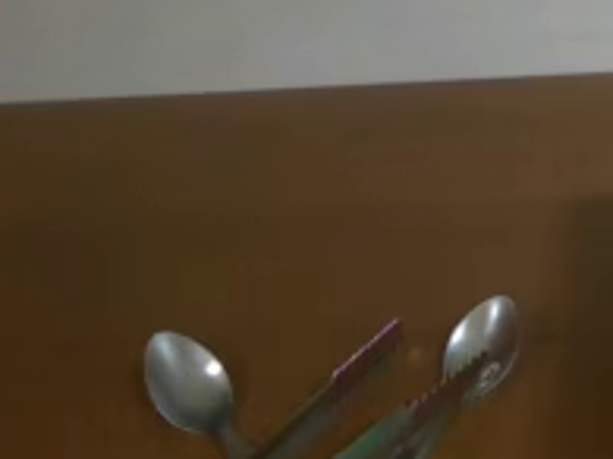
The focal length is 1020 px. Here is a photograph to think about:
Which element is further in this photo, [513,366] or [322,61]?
[322,61]

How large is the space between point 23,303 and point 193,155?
0.465 ft

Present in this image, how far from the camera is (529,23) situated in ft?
1.938

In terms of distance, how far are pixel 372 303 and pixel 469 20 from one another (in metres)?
0.237

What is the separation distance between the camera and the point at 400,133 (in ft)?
1.869

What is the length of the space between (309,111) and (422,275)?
201 millimetres

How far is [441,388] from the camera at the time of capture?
1.232 ft

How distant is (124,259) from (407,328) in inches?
6.32

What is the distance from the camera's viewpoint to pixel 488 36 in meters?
0.601

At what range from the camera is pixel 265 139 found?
23.59 inches

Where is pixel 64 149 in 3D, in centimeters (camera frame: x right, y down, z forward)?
(-14.0, -4.8, 64.0)

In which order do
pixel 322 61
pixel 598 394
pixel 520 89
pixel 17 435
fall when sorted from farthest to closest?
1. pixel 322 61
2. pixel 520 89
3. pixel 17 435
4. pixel 598 394

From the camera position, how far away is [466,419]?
36.1cm

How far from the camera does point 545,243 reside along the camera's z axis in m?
0.446

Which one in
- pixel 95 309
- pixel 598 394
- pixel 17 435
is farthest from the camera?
pixel 95 309

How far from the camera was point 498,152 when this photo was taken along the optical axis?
52.8cm

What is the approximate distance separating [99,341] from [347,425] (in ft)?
0.432

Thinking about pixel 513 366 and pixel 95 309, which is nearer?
pixel 513 366

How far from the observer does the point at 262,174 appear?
56.0 centimetres

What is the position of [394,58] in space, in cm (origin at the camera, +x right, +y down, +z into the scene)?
(5.5, -10.5, 62.6)

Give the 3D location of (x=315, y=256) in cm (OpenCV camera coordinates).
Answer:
(0.6, 1.2, 47.8)

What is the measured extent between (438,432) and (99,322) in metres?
0.176
